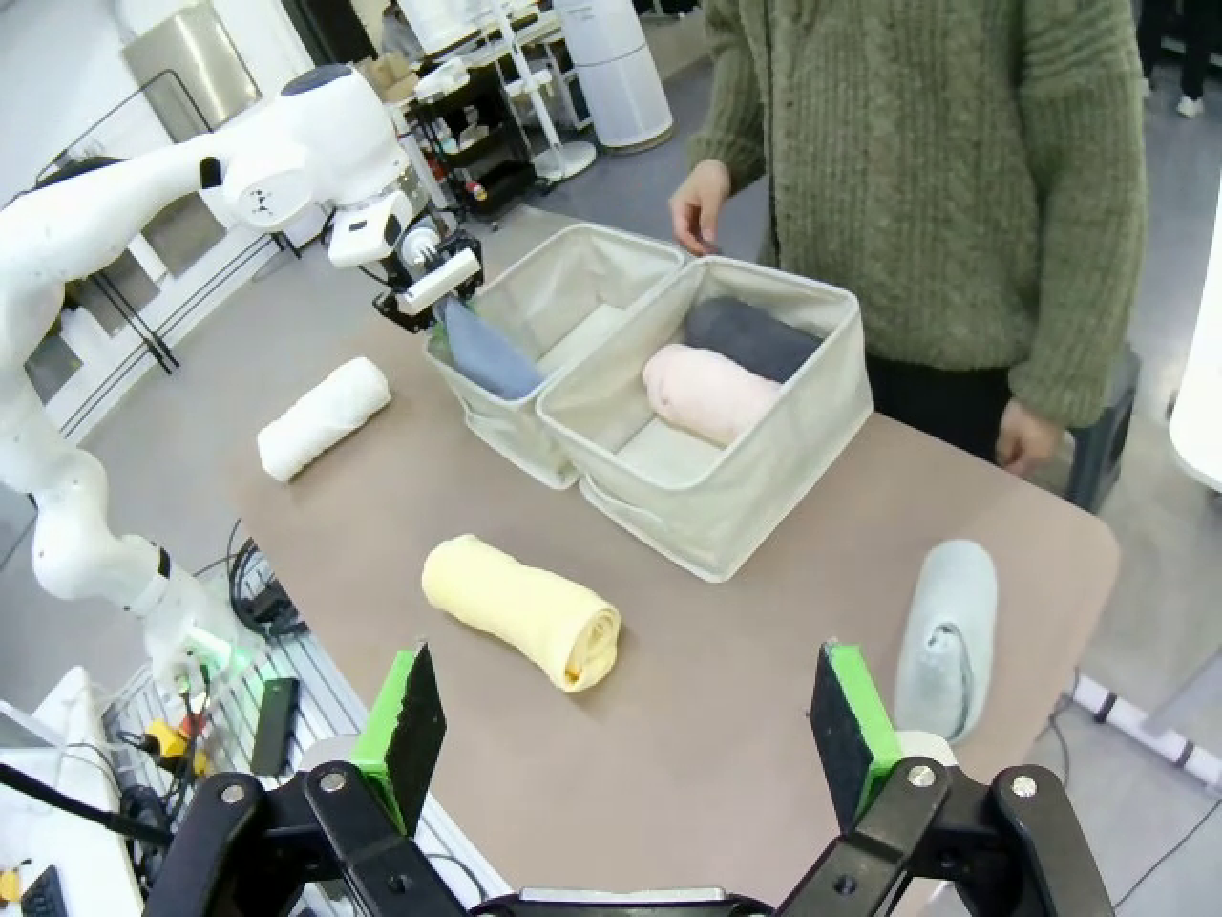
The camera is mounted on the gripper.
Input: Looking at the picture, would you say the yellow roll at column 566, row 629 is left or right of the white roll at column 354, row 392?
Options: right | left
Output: right
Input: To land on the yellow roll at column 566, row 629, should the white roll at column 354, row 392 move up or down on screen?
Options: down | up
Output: down
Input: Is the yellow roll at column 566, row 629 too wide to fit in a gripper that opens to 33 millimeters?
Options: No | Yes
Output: Yes
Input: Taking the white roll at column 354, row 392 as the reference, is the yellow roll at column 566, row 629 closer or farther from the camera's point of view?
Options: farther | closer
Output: closer
